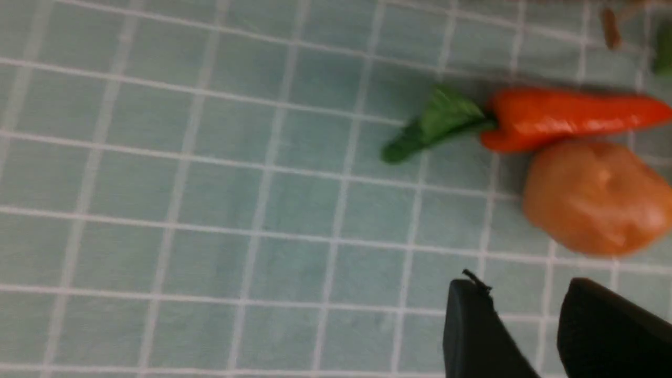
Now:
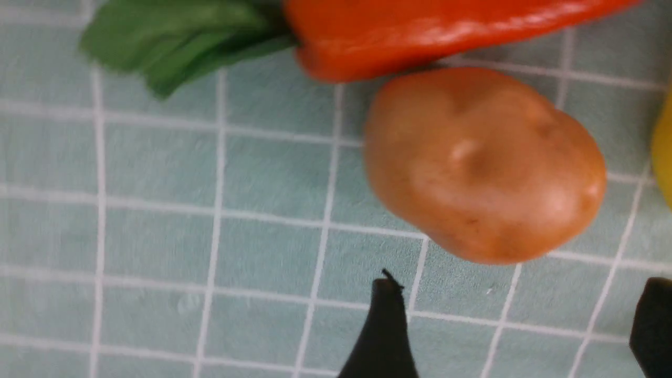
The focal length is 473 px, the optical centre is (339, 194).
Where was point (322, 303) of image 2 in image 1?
hidden
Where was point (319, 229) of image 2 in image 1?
[477, 257]
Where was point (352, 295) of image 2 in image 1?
[503, 309]
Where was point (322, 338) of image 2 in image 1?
hidden
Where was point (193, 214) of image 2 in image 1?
[394, 253]
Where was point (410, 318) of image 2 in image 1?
[547, 326]
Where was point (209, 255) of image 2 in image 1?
[405, 284]
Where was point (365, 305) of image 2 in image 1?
[514, 318]
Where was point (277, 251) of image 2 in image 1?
[450, 278]
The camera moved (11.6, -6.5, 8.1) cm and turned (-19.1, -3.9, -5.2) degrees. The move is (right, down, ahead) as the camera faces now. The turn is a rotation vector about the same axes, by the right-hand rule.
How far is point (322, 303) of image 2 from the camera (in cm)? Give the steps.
Match in image 1: hidden, so can't triangulate
Depth by eye: about 21.9 cm
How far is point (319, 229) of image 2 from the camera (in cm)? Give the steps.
Match in image 1: (477, 257)
Lens distortion: small
Corrected for the turn = (477, 257) rotated by (19.1, 3.9, 5.2) degrees = (515, 112)
Shift in x = 515 - 319 = 196 px
Pixels from centre = 515 - 339 = 176 px
Depth = (focal length * move right - pixels from centre * move ahead) / shift = (473 * 11.6 - 176 * 8.1) / 196 = (5486.8 - 1425.6) / 196 = 4061.2 / 196 = 20.7 cm
